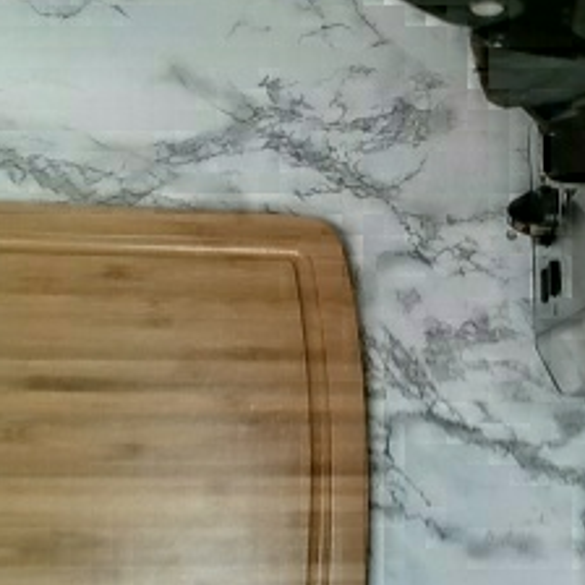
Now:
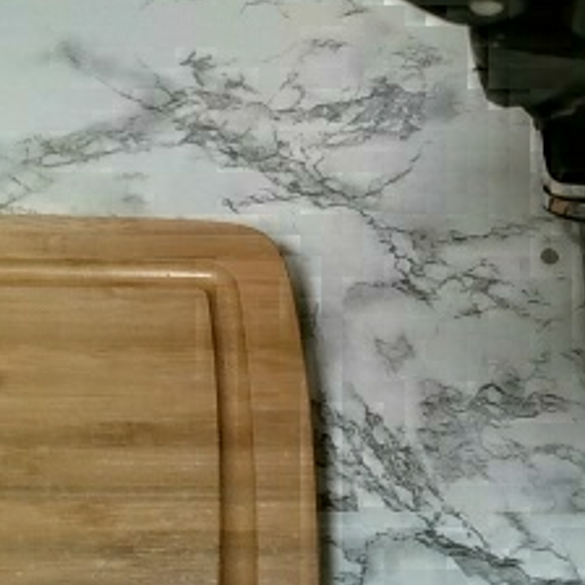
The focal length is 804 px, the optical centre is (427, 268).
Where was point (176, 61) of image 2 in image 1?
[255, 83]
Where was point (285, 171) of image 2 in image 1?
[335, 170]
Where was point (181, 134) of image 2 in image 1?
[263, 141]
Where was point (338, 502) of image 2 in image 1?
[374, 393]
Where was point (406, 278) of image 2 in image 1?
[416, 249]
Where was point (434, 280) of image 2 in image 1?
[435, 251]
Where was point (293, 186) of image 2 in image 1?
[340, 181]
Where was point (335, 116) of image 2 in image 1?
[368, 128]
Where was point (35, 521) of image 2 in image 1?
[200, 404]
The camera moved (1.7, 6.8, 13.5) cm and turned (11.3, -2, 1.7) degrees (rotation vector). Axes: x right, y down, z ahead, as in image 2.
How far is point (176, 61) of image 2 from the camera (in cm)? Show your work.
In image 1: (255, 83)
Lens distortion: small
Without the rotation = (255, 83) rotated by (-11.3, 2, -1.7) degrees = (285, 250)
Disparity in y = 250 - 61 = 189 px
Pixels from centre = 250 - 268 = -18 px
Depth = (focal length · move down - pixels from centre · move ahead) / disparity = (804 · 6.8 - (-18) · 13.5) / 189 = (5467.2 - (-243)) / 189 = 5710.2 / 189 = 30.2 cm
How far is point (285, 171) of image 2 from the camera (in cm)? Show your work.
In image 1: (335, 170)
Lens distortion: small
Without the rotation = (335, 170) rotated by (-11.3, 2, -1.7) degrees = (363, 332)
Disparity in y = 332 - 171 = 161 px
Pixels from centre = 332 - 268 = 64 px
Depth = (focal length · move down - pixels from centre · move ahead) / disparity = (804 · 6.8 - 64 · 13.5) / 161 = (5467.2 - 864) / 161 = 4603.2 / 161 = 28.6 cm
